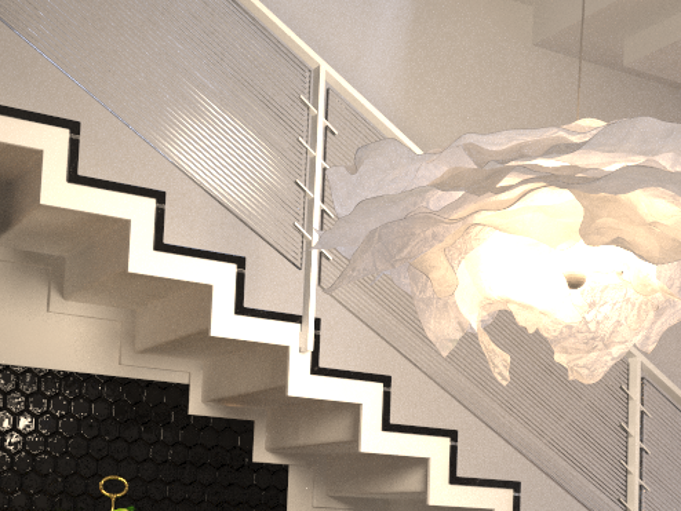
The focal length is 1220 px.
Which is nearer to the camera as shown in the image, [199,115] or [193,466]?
[199,115]

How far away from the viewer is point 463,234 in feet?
8.67

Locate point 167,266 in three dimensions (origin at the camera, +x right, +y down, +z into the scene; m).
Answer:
(-0.56, 0.04, 3.98)

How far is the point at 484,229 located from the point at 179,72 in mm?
1684

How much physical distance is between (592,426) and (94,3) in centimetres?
236

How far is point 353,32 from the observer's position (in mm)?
5606

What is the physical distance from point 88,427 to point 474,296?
8.03 ft

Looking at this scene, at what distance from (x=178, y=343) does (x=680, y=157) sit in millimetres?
2479

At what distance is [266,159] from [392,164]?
1.71 meters

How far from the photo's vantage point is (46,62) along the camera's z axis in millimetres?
4863

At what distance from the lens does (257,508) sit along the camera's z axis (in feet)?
16.1

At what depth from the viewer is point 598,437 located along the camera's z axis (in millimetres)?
4675

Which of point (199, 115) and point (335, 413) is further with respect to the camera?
point (335, 413)

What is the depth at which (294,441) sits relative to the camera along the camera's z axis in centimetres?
476

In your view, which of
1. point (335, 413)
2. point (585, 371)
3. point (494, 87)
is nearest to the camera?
point (585, 371)

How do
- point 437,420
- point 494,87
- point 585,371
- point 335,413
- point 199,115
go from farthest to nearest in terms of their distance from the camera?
point 494,87 → point 437,420 → point 335,413 → point 199,115 → point 585,371

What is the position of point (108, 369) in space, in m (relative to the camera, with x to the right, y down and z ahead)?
(-0.90, 0.44, 4.74)

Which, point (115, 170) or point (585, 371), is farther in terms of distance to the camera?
point (115, 170)

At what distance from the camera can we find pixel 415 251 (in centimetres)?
271

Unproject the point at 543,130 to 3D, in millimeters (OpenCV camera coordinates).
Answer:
(388, -236, 2381)

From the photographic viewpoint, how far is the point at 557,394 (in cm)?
461

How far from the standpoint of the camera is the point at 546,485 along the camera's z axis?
5694 mm

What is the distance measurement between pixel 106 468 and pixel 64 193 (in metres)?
1.28
